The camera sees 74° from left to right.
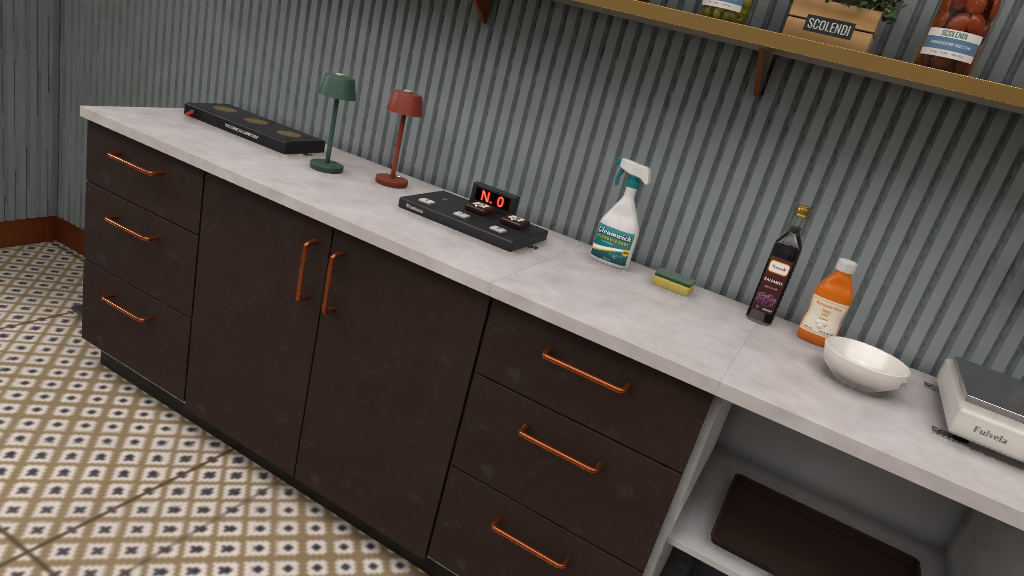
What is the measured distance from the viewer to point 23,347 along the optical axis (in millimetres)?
2323

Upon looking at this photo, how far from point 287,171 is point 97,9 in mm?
1512

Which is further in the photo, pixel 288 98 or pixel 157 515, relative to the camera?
pixel 288 98

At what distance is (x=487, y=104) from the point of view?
78.29 inches

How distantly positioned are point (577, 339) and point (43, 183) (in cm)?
274.9

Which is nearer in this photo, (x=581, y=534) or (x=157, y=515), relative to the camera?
(x=581, y=534)

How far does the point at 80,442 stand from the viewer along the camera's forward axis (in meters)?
1.972

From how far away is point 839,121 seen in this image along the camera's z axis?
1576 mm

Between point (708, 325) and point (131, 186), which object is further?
point (131, 186)

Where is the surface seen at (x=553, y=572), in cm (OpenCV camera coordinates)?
(9.4, 64.4, 155.3)

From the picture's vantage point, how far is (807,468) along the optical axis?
175.6 centimetres

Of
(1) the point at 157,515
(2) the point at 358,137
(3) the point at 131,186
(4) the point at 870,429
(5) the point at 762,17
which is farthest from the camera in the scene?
(2) the point at 358,137

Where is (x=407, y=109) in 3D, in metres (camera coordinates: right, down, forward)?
(-0.288, -0.491, 1.888)

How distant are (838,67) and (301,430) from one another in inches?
62.08

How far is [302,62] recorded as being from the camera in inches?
89.47

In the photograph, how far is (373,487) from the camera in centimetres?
176.3

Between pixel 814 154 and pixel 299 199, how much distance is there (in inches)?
48.51

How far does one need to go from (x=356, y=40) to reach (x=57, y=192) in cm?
181.9

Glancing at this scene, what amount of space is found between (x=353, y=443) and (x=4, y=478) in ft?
3.006

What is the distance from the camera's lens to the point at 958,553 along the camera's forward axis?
1.557 metres

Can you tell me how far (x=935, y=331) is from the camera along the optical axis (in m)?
1.575

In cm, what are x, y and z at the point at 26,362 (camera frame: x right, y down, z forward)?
(-159.3, 24.5, 225.2)

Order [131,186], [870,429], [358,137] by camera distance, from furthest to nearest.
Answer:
[358,137]
[131,186]
[870,429]
